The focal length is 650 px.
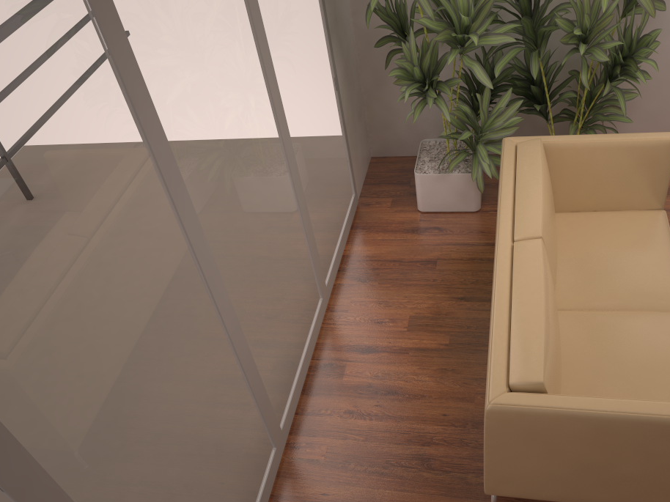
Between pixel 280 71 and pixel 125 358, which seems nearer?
pixel 125 358

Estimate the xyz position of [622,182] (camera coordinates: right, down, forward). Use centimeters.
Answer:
(151, -36, 343)

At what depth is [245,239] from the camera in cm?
270

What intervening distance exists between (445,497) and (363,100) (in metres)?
2.95

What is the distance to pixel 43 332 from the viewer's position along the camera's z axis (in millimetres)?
1531

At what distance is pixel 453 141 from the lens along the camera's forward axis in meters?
4.21

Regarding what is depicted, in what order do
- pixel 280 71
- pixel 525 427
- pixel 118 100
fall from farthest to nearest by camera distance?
1. pixel 280 71
2. pixel 525 427
3. pixel 118 100

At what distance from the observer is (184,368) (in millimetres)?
2186

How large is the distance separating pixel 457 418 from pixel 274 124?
1657mm

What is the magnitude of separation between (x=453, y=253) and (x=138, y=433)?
2.60 metres

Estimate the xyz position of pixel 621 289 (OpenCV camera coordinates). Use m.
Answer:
(1.36, 0.18, 3.06)

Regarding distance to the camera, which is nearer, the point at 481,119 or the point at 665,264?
the point at 665,264

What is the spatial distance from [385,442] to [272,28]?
6.55ft

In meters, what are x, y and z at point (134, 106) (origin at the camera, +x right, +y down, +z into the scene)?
(-0.57, -0.41, 1.91)

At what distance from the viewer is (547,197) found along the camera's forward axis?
3.07 m

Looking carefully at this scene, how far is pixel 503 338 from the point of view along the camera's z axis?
245 centimetres

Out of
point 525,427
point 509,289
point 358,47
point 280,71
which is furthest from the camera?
point 358,47

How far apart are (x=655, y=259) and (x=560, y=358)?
93 centimetres

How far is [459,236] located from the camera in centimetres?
419

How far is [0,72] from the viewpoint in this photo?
143cm

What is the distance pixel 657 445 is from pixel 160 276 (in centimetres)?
177

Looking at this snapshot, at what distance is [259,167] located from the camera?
2842mm
